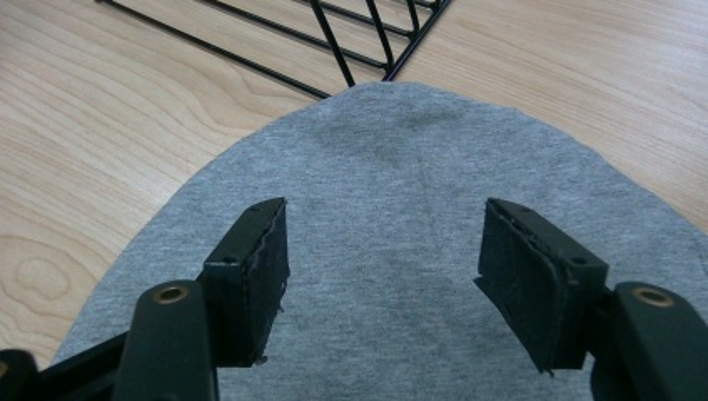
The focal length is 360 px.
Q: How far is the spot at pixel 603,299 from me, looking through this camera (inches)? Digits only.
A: 2.6
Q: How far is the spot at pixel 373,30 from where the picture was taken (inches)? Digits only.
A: 8.2
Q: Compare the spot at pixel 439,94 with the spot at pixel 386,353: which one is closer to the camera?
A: spot at pixel 386,353
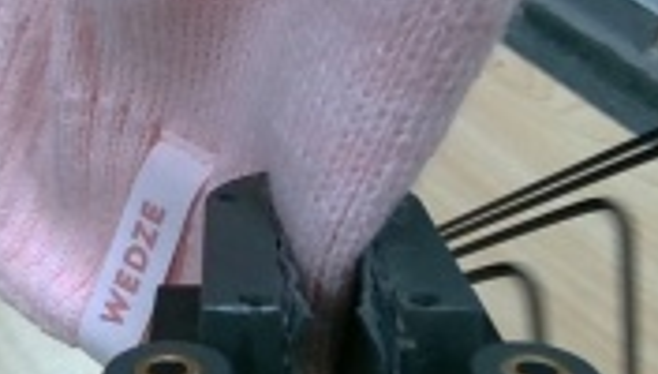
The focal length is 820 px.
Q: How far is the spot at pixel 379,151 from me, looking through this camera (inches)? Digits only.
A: 3.4
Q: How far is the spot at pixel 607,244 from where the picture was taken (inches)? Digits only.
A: 16.6
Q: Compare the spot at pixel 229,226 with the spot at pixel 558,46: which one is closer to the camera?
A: spot at pixel 229,226
